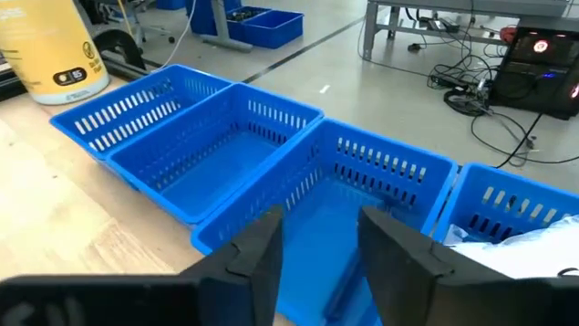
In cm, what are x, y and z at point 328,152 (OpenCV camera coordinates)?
(3.6, -1.0, 26.9)

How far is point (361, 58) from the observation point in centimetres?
256.1

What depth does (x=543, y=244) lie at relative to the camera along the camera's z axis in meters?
0.162

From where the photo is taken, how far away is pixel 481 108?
185.1cm

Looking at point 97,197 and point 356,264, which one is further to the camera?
point 97,197

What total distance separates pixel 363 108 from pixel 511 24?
4.040 feet

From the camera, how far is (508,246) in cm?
16.5

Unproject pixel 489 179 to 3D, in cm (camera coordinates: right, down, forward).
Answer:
(13.7, 1.1, 20.1)

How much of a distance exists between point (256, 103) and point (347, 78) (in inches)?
83.68

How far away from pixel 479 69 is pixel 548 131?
0.726 m

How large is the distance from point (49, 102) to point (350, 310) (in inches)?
19.22

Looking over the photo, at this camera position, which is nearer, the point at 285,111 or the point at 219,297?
the point at 219,297

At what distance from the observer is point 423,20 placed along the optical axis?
2.488m

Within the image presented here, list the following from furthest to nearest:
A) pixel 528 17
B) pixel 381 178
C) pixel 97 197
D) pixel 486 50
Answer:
pixel 486 50 → pixel 528 17 → pixel 97 197 → pixel 381 178

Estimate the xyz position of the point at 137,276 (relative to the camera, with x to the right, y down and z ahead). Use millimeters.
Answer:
(-19, 14, 36)

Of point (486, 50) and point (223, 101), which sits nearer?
point (223, 101)

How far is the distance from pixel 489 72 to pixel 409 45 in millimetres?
843

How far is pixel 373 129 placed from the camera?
177.8 centimetres

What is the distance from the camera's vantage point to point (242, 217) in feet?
0.677

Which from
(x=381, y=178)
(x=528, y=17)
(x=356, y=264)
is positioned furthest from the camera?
(x=528, y=17)

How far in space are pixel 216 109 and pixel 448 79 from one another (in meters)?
2.256

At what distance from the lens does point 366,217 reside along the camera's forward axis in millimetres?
94

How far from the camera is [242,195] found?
200mm
